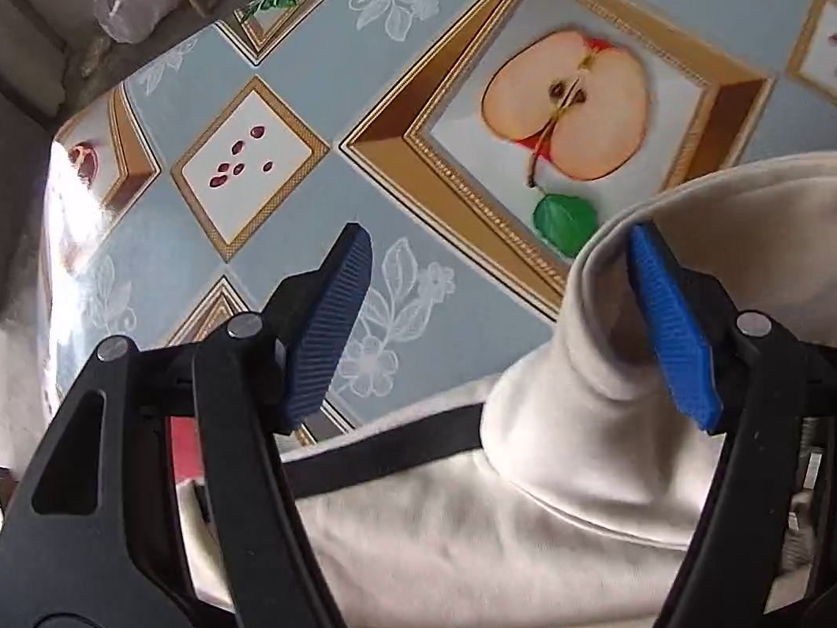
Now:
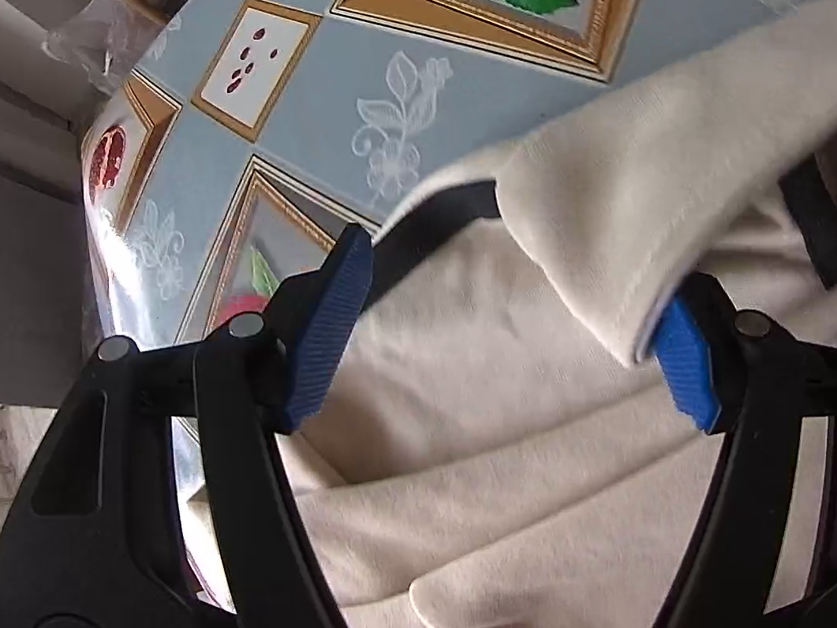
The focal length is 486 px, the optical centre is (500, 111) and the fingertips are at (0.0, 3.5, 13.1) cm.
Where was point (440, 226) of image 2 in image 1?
[406, 455]
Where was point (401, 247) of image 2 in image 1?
[364, 459]
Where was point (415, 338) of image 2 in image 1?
[357, 530]
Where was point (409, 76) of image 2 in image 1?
[408, 272]
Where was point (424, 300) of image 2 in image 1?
[373, 507]
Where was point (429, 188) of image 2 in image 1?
[403, 423]
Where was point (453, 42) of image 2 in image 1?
[463, 252]
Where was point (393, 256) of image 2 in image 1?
[355, 463]
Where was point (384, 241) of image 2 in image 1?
[349, 447]
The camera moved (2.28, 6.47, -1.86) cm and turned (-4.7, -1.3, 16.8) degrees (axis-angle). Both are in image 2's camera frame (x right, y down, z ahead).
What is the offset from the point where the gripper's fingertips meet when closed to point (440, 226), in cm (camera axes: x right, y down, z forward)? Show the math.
Match in image 1: (406, 455)
Lens distortion: too large to triangulate
Depth by eye ≈ 15.1 cm
Right of the camera = (x − centre x) × depth / focal length = (440 − 500) × 15.1 / 486 = -1.9 cm
Down from the camera = (y − centre y) × depth / focal length = (226 − 111) × 15.1 / 486 = 3.6 cm
From the fingertips = (right, down, depth) − fingertips = (-1.9, 3.6, 15.1) − (0.0, 3.5, 13.1) = (-1.9, 0.1, 2.0) cm
Would the fingertips close on that exact spot? no
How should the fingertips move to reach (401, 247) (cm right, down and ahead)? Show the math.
Match in image 1: (364, 459)
Lens distortion: too large to triangulate
Depth by eye ≈ 15.1 cm
Right of the camera ≈ -3.2 cm
Down from the camera ≈ 4.4 cm
From the fingertips = (right, down, depth) − fingertips = (-3.2, 4.4, 15.1) − (0.0, 3.5, 13.1) = (-3.2, 0.9, 2.0) cm
Would the fingertips close on that exact spot? no
